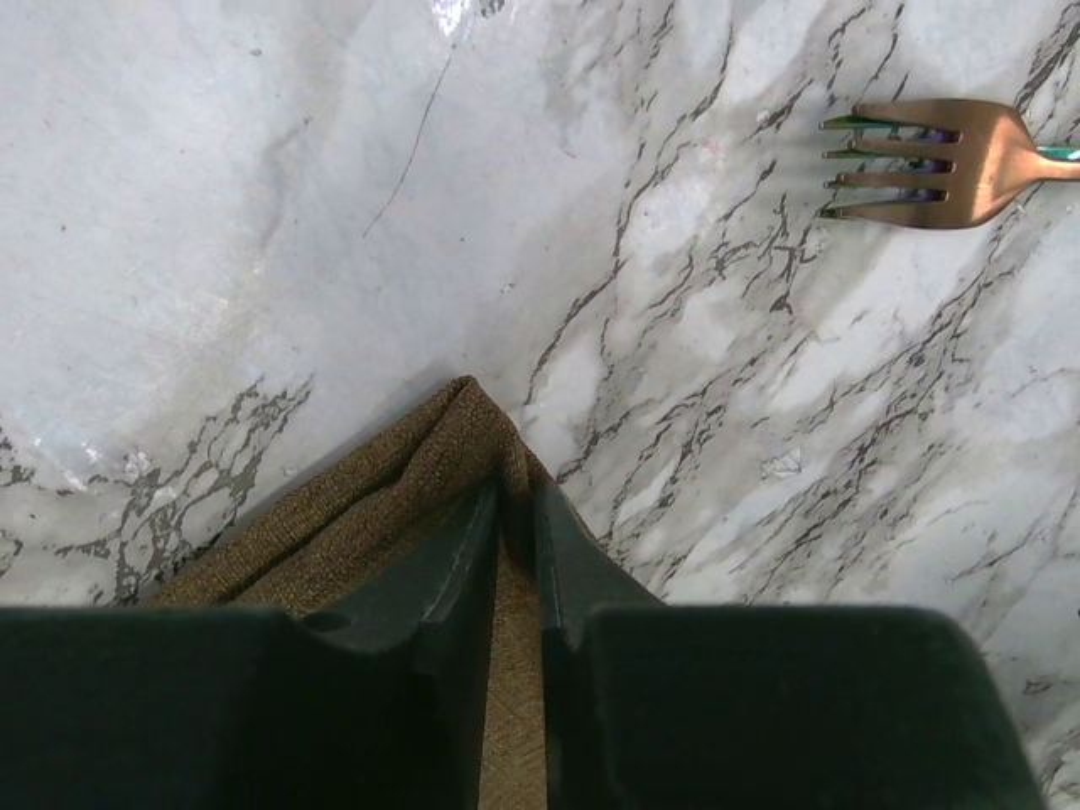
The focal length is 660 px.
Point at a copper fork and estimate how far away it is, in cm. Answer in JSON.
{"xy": [976, 156], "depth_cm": 14.1}
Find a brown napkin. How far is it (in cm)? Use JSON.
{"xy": [361, 513], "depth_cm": 14.0}
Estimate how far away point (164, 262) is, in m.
0.12
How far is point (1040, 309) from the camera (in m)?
0.17
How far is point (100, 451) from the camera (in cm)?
13.2
